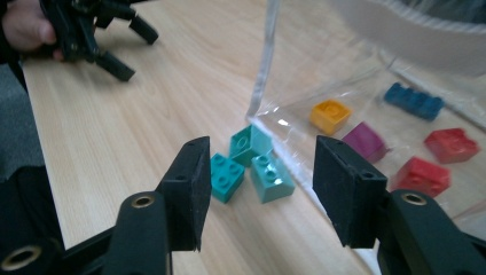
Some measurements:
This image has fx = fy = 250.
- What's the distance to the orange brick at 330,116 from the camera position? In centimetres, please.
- In this image, the depth of the orange brick at 330,116 is roughly 26.6 centimetres.
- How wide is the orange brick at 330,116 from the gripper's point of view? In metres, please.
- A gripper closing on the orange brick at 330,116 needs an opening of about 0.035 metres.
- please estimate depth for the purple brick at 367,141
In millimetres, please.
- Looking through the camera, the purple brick at 367,141 is about 244 millimetres away.
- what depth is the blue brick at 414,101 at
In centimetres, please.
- The distance from the camera to the blue brick at 414,101 is 30.5 centimetres.
